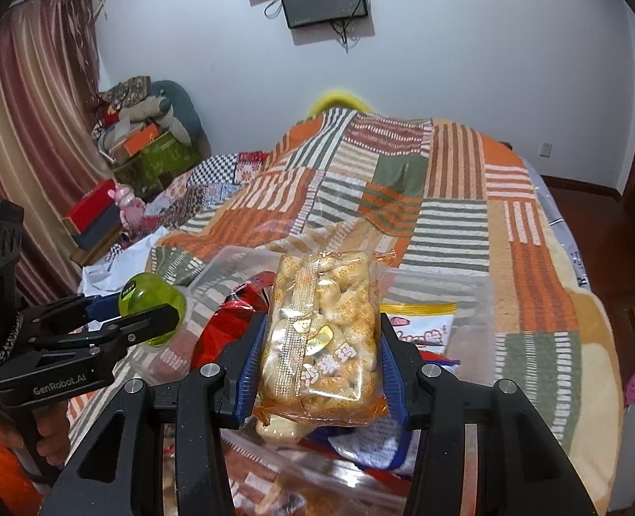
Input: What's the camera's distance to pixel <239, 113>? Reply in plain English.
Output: The z-distance from the camera to pixel <239, 113> is 137.6 cm.
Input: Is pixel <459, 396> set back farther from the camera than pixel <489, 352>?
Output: No.
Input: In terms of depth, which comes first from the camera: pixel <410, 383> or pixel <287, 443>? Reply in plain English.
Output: Between pixel <410, 383> and pixel <287, 443>, the lens is nearest to pixel <410, 383>.
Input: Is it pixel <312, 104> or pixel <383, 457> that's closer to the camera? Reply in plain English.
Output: Weighing pixel <312, 104> against pixel <383, 457> for camera distance, the nearer is pixel <383, 457>.
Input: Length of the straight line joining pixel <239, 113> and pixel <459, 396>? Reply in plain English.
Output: Pixel <239, 113> and pixel <459, 396> are 167.5 cm apart.
